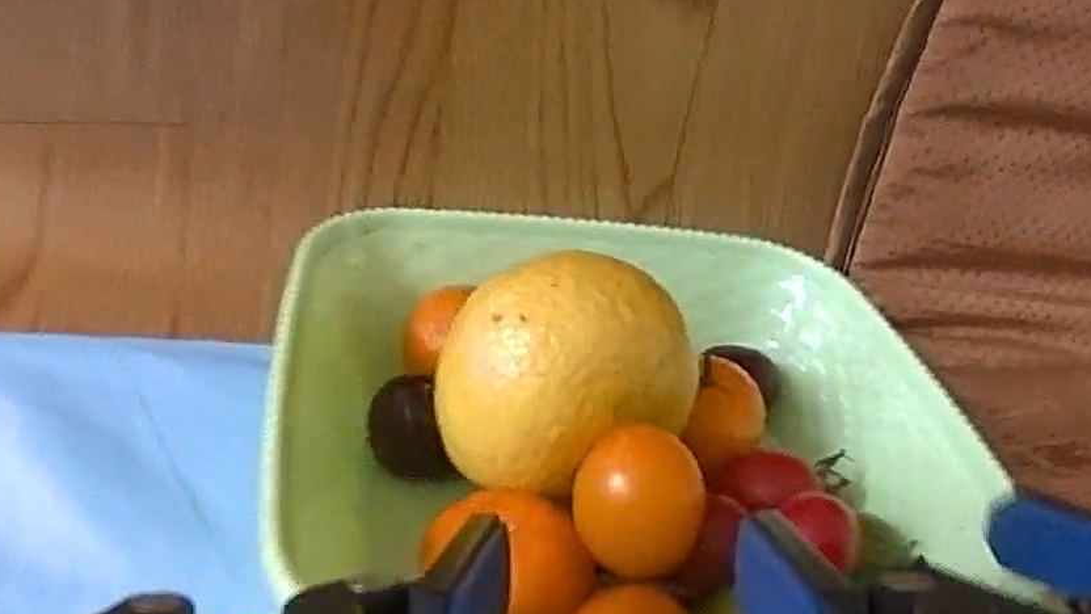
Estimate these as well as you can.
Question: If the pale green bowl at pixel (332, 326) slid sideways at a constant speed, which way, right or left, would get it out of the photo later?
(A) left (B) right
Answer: B

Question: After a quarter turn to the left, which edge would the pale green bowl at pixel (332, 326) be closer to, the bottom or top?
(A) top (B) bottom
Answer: B

